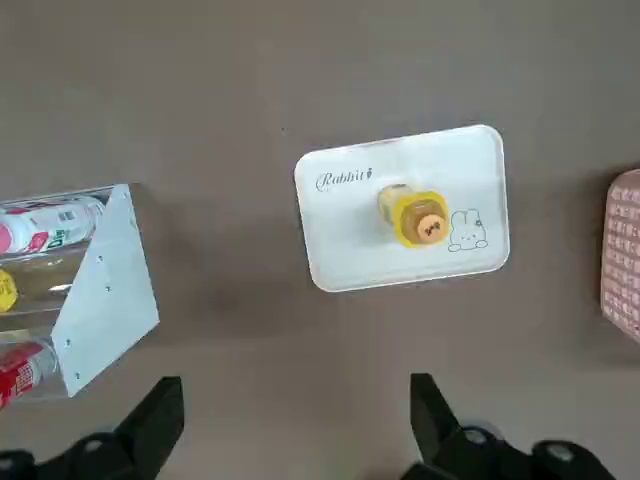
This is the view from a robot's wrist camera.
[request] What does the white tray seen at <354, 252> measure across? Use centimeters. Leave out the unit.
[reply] 22.0
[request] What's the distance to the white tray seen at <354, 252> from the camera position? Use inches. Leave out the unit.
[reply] 24.0
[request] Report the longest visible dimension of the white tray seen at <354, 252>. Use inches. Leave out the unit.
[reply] 12.2
